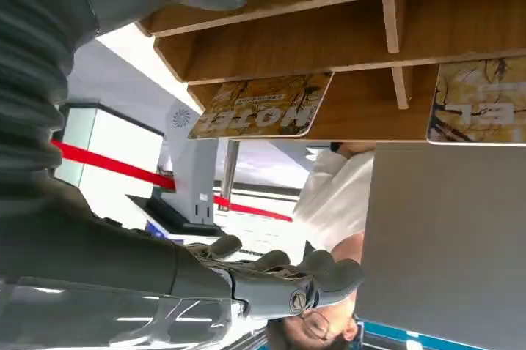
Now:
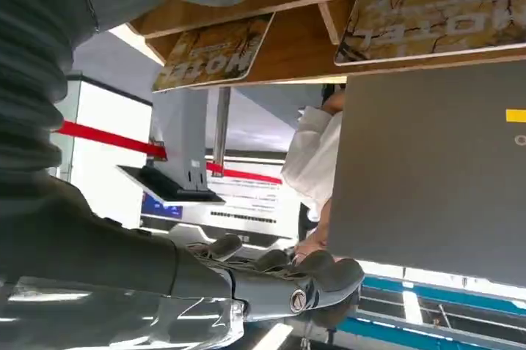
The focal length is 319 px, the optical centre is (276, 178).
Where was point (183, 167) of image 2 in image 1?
[191, 200]
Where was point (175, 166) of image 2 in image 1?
[183, 198]
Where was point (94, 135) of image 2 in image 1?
[103, 162]
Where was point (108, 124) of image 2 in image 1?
[119, 151]
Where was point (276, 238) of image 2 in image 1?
hidden
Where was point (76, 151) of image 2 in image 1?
[84, 176]
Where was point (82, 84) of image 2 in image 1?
[98, 112]
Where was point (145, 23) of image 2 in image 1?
[192, 70]
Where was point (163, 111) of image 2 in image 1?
[175, 143]
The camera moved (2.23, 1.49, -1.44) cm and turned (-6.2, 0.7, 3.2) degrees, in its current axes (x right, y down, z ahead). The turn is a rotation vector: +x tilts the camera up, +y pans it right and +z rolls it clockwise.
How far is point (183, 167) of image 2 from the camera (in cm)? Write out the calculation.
Match in image 1: (191, 200)
Lens distortion: small
With the camera's turn undone = (191, 200) rotated by (6.2, -0.7, -3.2) degrees = (187, 170)
Disparity in x = 187 - 183 = 4 px, too small to triangulate
Depth ~ 140.6 cm
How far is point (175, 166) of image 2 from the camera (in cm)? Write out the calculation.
Match in image 1: (183, 198)
Lens distortion: small
With the camera's turn undone = (183, 198) rotated by (6.2, -0.7, -3.2) degrees = (179, 169)
Disparity in x = 179 - 175 = 4 px, too small to triangulate
Depth ~ 141.2 cm
